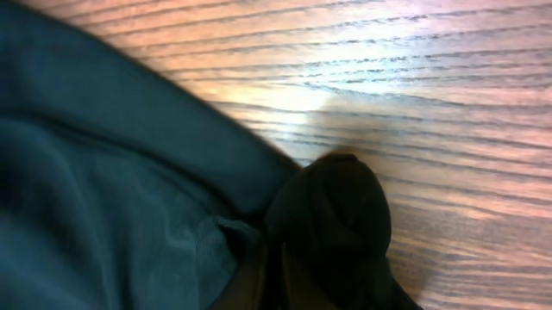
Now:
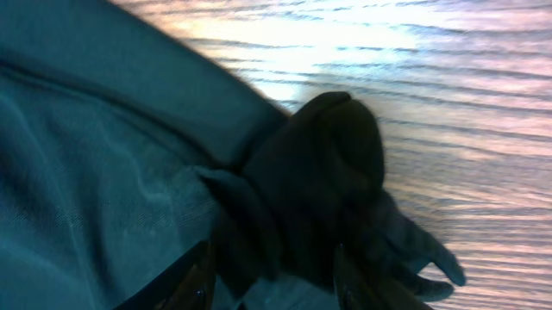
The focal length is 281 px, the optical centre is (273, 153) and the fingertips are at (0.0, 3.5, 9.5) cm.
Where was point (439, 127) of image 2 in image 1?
[444, 187]
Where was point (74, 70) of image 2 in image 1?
[116, 127]
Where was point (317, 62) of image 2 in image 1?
[332, 126]
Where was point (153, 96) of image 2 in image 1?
[184, 152]
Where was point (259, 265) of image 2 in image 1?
out of view
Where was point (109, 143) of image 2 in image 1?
[141, 193]
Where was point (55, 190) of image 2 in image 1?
[92, 235]
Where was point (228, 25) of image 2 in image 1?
[253, 91]
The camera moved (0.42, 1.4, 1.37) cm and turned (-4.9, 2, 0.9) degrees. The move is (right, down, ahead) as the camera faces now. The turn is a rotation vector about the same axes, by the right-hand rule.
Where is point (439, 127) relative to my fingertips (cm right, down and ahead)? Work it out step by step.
In image 1: (444, 187)
Lens distortion: small
Without the rotation = (444, 187) rotated by (4.9, -2, -0.9) degrees = (430, 160)
Parallax in y = 160 − 127 = 33 px
Pixels from centre = 160 − 153 = 7 px
Depth = (focal length × move down − pixels from centre × move ahead) / parallax = (281 × 1.4 − 7 × 1.37) / 33 = (393.4 − 9.59) / 33 = 383.81 / 33 = 11.6 cm
Right of the camera = (x − centre x) × depth / focal length = (439 − 273) × 11.6 / 281 = 6.9 cm
Down from the camera = (y − centre y) × depth / focal length = (127 − 153) × 11.6 / 281 = -1.1 cm
Offset = (right, down, depth) − fingertips = (6.9, -1.1, 11.6) − (0.0, 3.5, 9.5) = (6.9, -4.6, 2.1) cm
Is that point where the fingertips would close? no
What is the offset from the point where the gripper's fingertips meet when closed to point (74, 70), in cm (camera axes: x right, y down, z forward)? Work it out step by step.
In image 1: (116, 127)
Lens distortion: small
Without the rotation = (116, 127) rotated by (4.9, -2, -0.9) degrees = (100, 104)
Parallax in y = 104 − 70 = 34 px
Pixels from centre = 104 − 153 = -49 px
Depth = (focal length × move down − pixels from centre × move ahead) / parallax = (281 × 1.4 − (-49) × 1.37) / 34 = (393.4 − (-67.13)) / 34 = 460.53 / 34 = 13.5 cm
Right of the camera ≈ -9.7 cm
Down from the camera ≈ -4.1 cm
Offset = (right, down, depth) − fingertips = (-9.7, -4.1, 13.5) − (0.0, 3.5, 9.5) = (-9.7, -7.6, 4.0) cm
Is that point where the fingertips would close? no
